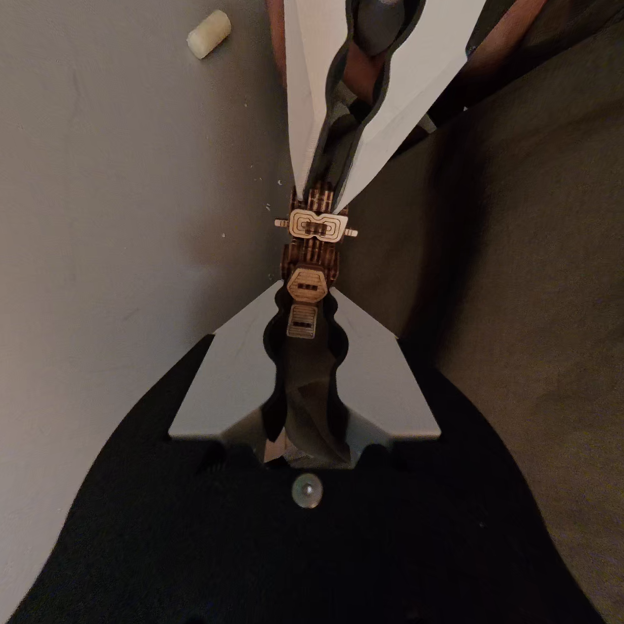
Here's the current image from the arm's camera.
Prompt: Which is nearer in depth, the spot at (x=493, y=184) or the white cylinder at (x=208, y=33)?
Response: The white cylinder at (x=208, y=33)

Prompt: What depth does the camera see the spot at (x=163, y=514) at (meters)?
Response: 0.047 m

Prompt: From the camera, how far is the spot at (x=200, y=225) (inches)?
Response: 5.7 in

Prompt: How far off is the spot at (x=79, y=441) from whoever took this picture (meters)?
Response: 0.120 m

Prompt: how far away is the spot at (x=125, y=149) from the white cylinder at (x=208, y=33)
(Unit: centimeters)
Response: 7.3 cm

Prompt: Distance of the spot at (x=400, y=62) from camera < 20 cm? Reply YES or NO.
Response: YES

